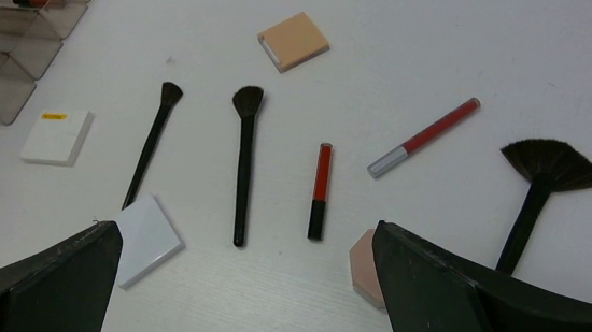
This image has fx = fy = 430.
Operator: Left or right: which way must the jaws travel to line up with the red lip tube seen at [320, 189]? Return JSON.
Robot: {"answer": "right"}
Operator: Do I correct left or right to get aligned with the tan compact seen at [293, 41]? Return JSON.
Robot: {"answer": "right"}
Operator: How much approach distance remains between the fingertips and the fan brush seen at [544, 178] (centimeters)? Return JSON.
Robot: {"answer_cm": 15.7}
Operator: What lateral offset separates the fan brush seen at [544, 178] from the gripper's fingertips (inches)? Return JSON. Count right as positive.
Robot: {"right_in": 10.4}
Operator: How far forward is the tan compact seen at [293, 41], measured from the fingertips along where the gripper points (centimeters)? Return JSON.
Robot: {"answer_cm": 37.5}
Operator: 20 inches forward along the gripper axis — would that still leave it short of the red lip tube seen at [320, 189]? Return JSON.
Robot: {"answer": false}
